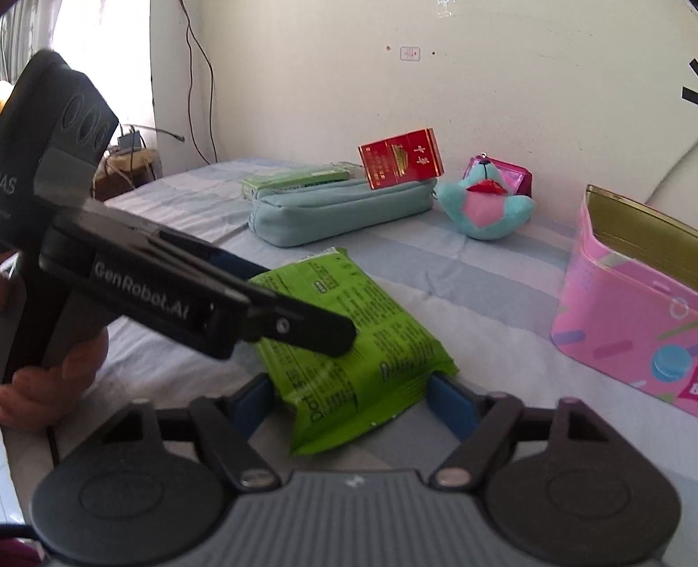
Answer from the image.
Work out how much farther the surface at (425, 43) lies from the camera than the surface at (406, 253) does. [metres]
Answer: approx. 0.10 m
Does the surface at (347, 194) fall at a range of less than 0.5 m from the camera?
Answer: yep
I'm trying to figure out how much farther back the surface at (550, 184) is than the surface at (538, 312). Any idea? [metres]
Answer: approx. 0.17 m
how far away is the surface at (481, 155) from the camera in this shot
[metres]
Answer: approx. 0.40 m
